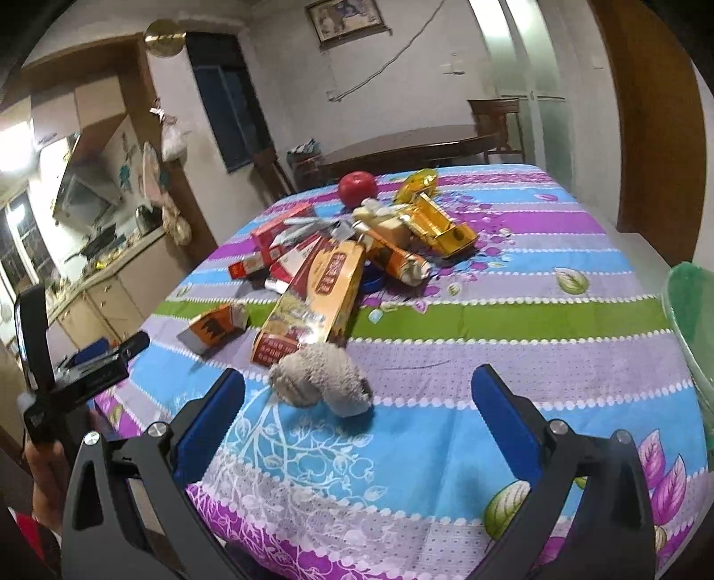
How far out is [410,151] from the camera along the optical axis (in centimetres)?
102.8

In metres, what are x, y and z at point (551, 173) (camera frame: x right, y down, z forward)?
(1.642, -1.043, 1.735)

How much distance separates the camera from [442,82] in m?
1.54

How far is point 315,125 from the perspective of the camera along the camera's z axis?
6.697ft

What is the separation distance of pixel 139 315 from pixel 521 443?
168.5cm

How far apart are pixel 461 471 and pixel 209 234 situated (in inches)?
64.18

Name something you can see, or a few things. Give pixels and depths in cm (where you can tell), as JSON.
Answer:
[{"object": "long yellow-and-red carton", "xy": [317, 295], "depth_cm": 24.1}, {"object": "grey woolly wad", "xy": [321, 379], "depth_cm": 15.6}, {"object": "squashed orange tube", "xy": [402, 261], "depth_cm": 26.0}, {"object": "green basin", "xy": [692, 330]}, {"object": "open gold box", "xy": [442, 225], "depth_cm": 30.0}]

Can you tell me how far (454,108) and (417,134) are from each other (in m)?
0.61

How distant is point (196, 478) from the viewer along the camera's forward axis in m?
0.06

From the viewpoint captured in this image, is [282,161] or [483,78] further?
[282,161]

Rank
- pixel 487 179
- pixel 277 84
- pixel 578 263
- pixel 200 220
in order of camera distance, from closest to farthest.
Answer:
pixel 578 263 → pixel 487 179 → pixel 200 220 → pixel 277 84

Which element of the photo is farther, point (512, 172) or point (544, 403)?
point (512, 172)

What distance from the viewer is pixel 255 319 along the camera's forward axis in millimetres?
307

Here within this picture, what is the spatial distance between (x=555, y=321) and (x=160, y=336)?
504 millimetres

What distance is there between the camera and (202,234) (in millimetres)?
1384

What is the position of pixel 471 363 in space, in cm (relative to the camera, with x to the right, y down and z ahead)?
(8.1, 4.9, 18.0)

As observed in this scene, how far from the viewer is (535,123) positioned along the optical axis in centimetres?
153.5

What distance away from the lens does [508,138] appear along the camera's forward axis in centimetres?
157.5
